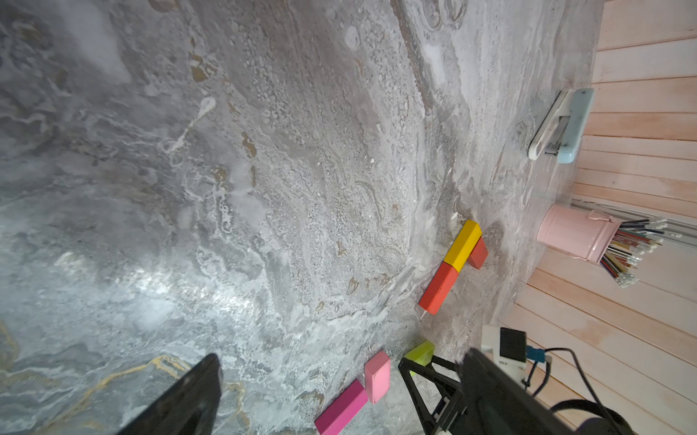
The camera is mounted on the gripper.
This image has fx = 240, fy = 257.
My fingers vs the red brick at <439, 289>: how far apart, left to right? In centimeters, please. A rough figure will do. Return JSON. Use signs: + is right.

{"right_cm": 12}

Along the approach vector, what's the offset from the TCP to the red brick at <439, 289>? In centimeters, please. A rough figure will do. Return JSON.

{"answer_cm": 17}

